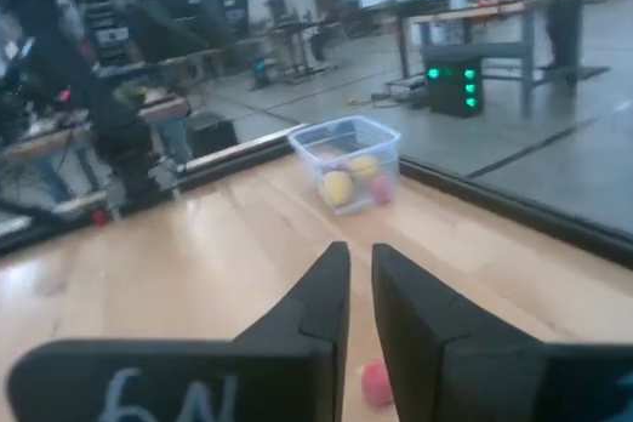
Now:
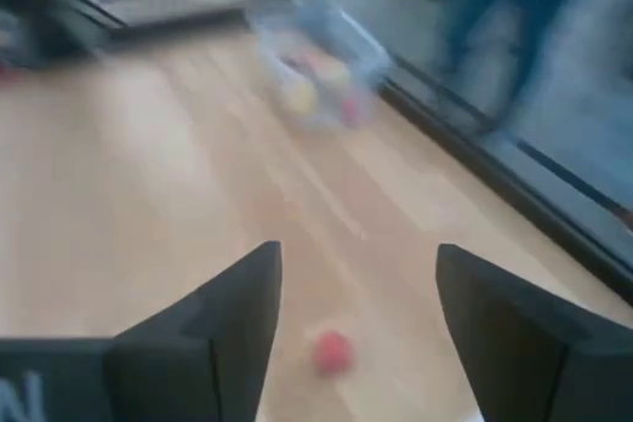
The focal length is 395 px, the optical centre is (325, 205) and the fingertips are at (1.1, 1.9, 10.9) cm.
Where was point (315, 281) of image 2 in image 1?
[361, 327]
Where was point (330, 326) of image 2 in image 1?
[378, 362]
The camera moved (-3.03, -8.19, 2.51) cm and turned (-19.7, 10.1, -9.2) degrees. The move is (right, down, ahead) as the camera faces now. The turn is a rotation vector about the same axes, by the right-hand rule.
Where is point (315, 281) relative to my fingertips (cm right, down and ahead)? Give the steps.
In image 1: (361, 327)
Lens distortion: small
Without the rotation = (361, 327) rotated by (19.7, -10.1, 9.2) degrees = (282, 186)
Parallax in y = 186 − 281 = -95 px
Pixels from centre = 186 − 205 = -19 px
Depth = (focal length × move down − pixels from centre × move ahead) ÷ parallax = (395 × (-8.19) − (-19) × 2.51) ÷ (-95) = (-3235.05 − (-47.69)) ÷ (-95) = -3187.36 ÷ (-95) = 33.6 cm
Right of the camera = (x − centre x) × depth ÷ focal length = (315 − 325) × 33.6 ÷ 395 = -0.9 cm
Down from the camera = (y − centre y) × depth ÷ focal length = (281 − 205) × 33.6 ÷ 395 = 6.5 cm
Offset = (right, down, depth) − fingertips = (-0.9, 6.5, 33.6) − (1.1, 1.9, 10.9) = (-2.0, 4.6, 22.7) cm
Would closing now pinch that exact spot? no
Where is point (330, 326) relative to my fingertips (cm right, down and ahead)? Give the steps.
In image 1: (378, 362)
Lens distortion: small
Without the rotation = (378, 362) rotated by (19.7, -10.1, 9.2) degrees = (293, 219)
Parallax in y = 219 − 326 = -107 px
Pixels from centre = 219 − 205 = 14 px
Depth = (focal length × move down − pixels from centre × move ahead) ÷ parallax = (395 × (-8.19) − 14 × 2.51) ÷ (-107) = (-3235.05 − 35.14) ÷ (-107) = -3270.19 ÷ (-107) = 30.6 cm
Right of the camera = (x − centre x) × depth ÷ focal length = (330 − 325) × 30.6 ÷ 395 = 0.4 cm
Down from the camera = (y − centre y) × depth ÷ focal length = (326 − 205) × 30.6 ÷ 395 = 9.4 cm
Offset = (right, down, depth) − fingertips = (0.4, 9.4, 30.6) − (1.1, 1.9, 10.9) = (-0.7, 7.5, 19.7) cm
Would closing now pinch that exact spot? no
